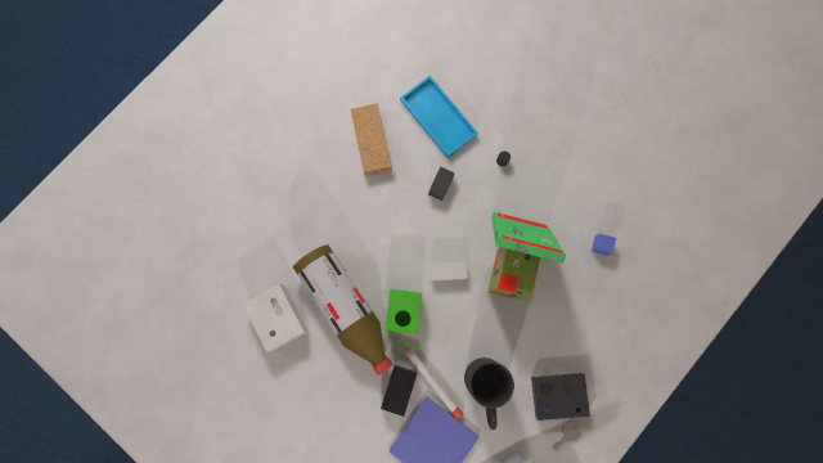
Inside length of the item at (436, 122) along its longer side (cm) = 12.4 centimeters
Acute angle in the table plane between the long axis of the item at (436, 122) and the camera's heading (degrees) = 35°
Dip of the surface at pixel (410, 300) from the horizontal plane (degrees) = 0°
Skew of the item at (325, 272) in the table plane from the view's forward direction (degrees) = 31°
